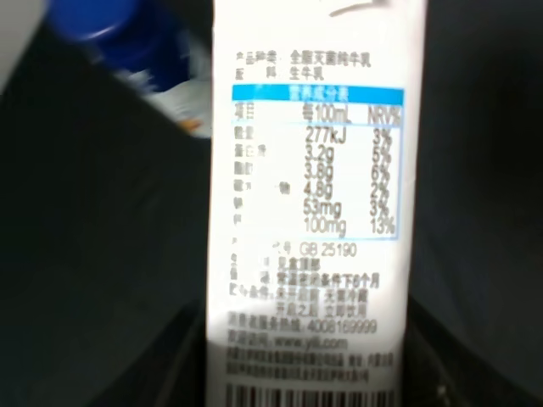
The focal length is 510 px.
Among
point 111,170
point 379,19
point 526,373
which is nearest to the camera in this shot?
point 379,19

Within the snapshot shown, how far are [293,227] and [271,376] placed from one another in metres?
0.026

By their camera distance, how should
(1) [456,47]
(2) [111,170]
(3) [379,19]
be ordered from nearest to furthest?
(3) [379,19], (1) [456,47], (2) [111,170]

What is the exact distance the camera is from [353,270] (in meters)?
0.086

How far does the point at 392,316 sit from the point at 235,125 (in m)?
0.042

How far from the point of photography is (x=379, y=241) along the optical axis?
87 mm

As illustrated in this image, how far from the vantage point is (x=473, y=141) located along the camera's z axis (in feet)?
1.198

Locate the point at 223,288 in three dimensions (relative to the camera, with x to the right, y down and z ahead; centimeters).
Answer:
(-0.9, 1.4, 8.9)

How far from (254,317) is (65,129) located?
0.388 m

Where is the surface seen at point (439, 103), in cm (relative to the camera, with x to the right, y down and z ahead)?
(11.8, -7.5, 37.3)

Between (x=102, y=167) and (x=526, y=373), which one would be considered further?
(x=102, y=167)

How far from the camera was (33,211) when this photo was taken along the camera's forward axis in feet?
1.382

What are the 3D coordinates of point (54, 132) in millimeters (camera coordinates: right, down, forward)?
(-183, -61, 428)

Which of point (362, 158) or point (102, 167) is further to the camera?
point (102, 167)

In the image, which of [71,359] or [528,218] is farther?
[71,359]

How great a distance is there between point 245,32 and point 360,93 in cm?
2.2

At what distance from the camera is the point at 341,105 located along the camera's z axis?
8.5 centimetres

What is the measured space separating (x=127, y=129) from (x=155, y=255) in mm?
105

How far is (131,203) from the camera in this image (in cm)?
40.7

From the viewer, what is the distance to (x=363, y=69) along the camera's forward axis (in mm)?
85

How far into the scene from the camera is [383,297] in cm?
8.8

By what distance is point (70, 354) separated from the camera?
0.399 meters
